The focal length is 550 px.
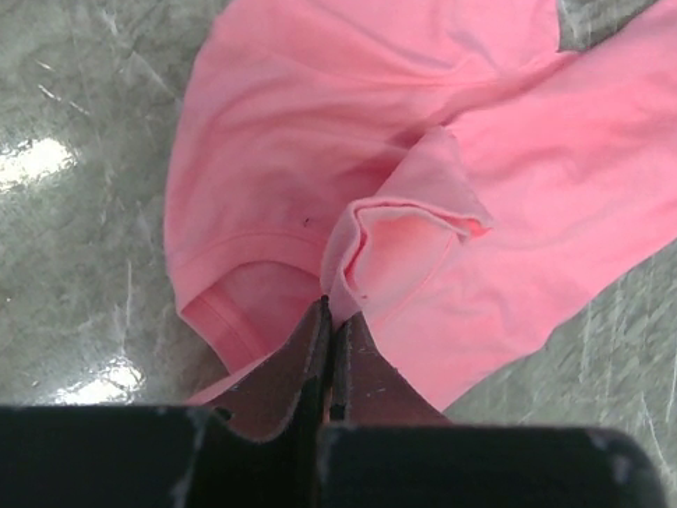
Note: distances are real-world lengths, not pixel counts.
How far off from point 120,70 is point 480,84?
0.625 feet

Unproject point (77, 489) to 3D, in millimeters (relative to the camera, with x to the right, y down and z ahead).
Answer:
(-15, 13, 32)

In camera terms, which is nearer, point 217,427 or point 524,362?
point 217,427

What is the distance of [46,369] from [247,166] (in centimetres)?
13.2

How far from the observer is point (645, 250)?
0.369 meters

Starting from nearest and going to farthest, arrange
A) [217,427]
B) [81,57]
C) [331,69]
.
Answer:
[217,427] < [81,57] < [331,69]

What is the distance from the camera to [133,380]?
0.892ft

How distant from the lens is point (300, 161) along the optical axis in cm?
27.4

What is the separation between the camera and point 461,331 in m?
0.322

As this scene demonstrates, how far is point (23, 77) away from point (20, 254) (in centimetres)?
7.6

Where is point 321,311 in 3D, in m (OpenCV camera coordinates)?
(-0.004, 0.014, 0.134)

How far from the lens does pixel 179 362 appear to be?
279mm

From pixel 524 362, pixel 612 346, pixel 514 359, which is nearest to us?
pixel 514 359

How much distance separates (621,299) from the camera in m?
0.397

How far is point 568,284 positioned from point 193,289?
23.4 cm

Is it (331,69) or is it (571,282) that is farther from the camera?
(571,282)

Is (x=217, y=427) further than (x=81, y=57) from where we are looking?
No

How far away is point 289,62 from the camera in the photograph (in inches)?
10.40

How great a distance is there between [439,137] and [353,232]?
0.137m

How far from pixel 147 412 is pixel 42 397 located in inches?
10.28

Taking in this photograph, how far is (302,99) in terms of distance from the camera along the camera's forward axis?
0.883 ft

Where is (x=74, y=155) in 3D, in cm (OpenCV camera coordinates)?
(-11.6, -4.3, 24.5)

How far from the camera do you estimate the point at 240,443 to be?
0.138 feet
